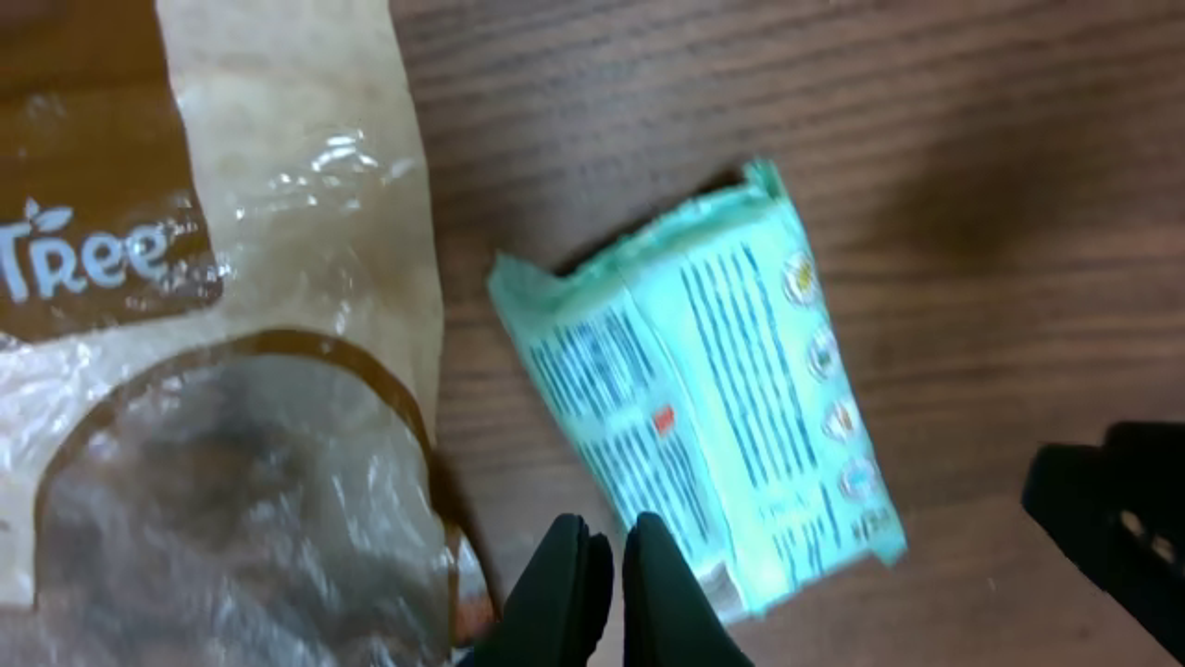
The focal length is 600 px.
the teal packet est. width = 3in
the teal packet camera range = 6in
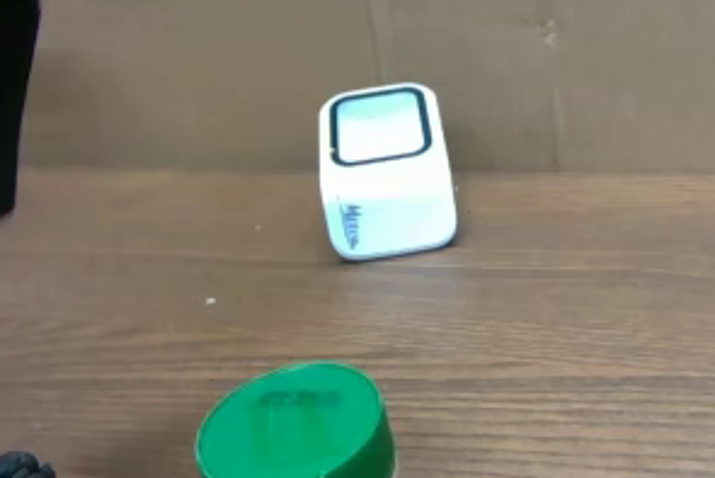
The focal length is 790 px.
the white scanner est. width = 4in
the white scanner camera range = 21in
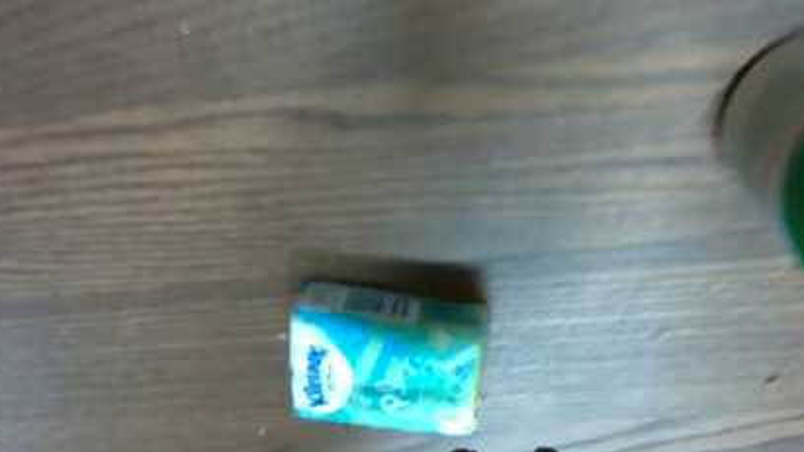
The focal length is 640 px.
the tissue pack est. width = 3in
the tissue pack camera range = 10in
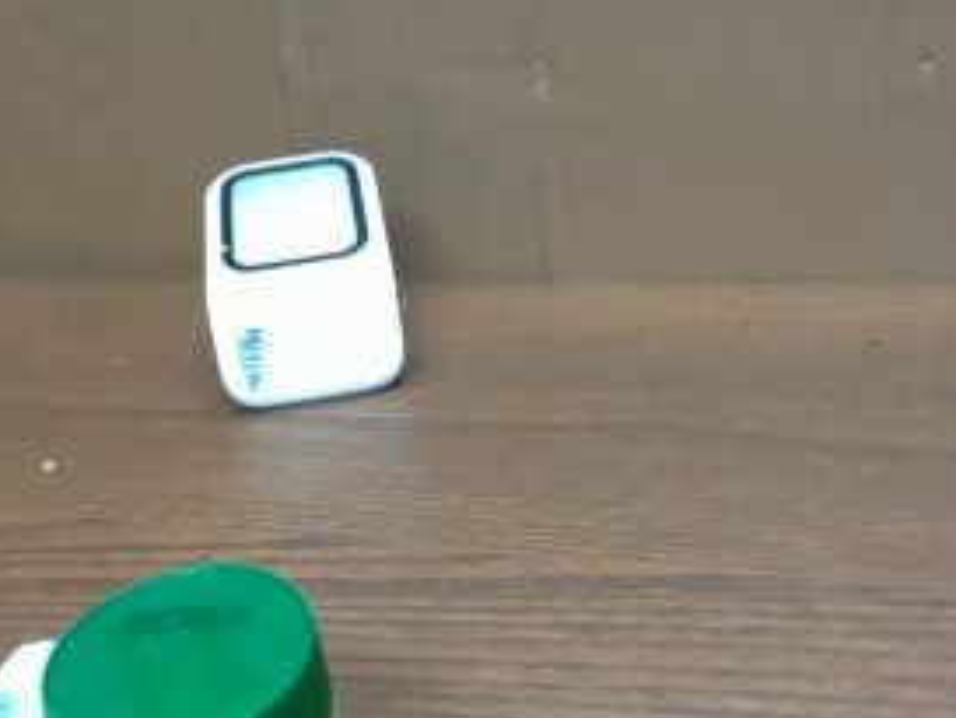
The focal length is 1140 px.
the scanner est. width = 4in
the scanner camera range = 21in
